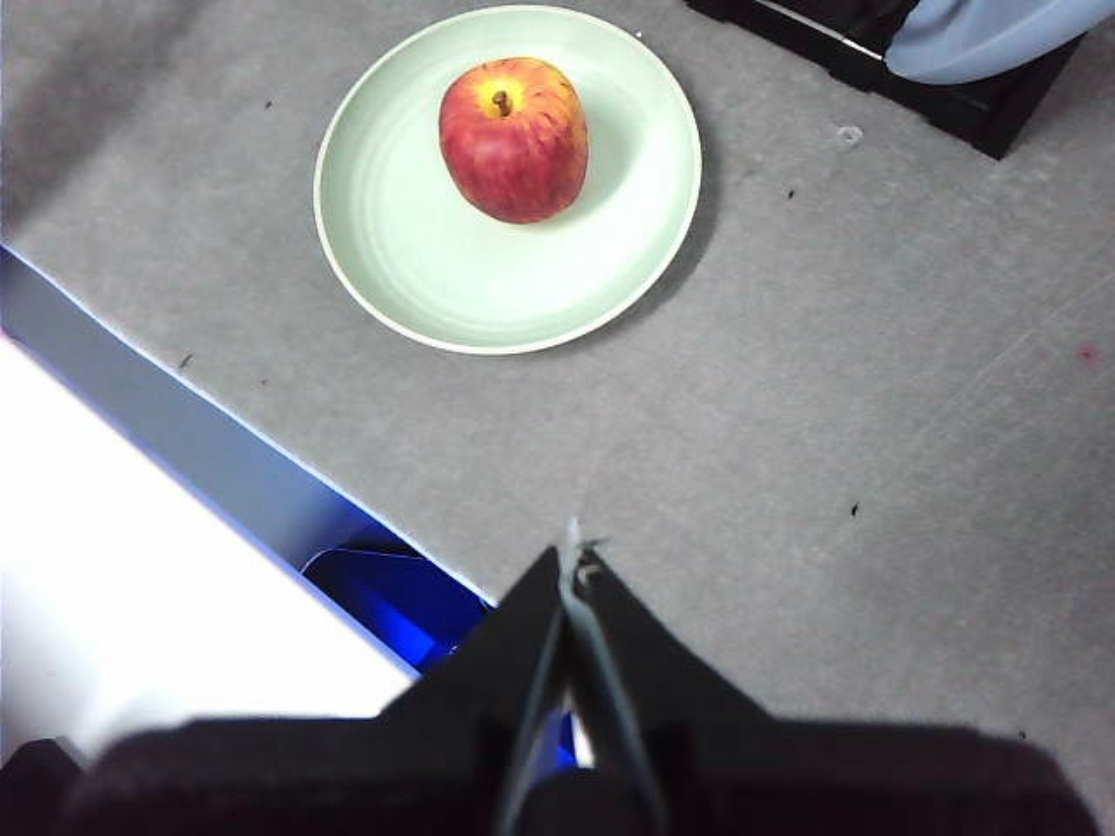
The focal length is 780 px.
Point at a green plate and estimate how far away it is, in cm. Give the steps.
Location: (471, 283)
Edges: (316, 179), (699, 179)
Apparent span = 699 − 316 = 383 px
Physical span ≈ 19.9 cm
Distance = focal length × physical span ÷ apparent span = 780 × 19.9 ÷ 383 = 40.5 cm
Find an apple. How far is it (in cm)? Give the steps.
Location: (513, 131)
Edges: (439, 140), (587, 140)
Apparent span = 587 − 439 = 148 px
Physical span ≈ 7.0 cm
Distance = focal length × physical span ÷ apparent span = 780 × 7.0 ÷ 148 = 36.9 cm
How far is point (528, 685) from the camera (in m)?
0.09
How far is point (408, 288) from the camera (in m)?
0.41
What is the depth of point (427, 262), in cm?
41.6
